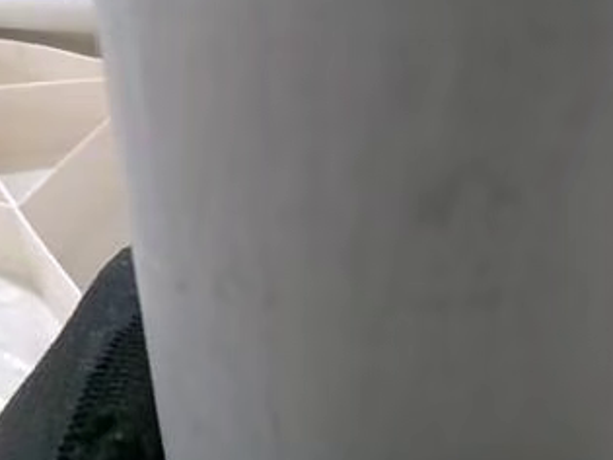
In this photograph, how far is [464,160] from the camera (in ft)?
0.156

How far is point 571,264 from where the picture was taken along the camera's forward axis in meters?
0.053

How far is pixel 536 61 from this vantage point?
44 mm

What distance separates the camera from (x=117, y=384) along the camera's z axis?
64mm

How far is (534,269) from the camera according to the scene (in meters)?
0.053

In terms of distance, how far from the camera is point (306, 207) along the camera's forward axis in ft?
0.167

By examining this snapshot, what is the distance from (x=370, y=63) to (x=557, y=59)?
1.0 centimetres

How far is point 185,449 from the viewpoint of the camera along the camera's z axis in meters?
0.057

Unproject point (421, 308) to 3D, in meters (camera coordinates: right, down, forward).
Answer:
(0.008, 0.005, 0.054)

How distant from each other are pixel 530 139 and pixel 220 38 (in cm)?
1.9

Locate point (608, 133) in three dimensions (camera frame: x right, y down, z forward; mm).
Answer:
(18, -6, 47)

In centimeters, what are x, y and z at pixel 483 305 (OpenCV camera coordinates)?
(1.2, 0.5, 5.4)

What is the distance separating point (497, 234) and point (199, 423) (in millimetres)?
24

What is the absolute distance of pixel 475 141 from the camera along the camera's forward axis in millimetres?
47

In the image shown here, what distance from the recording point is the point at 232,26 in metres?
0.046
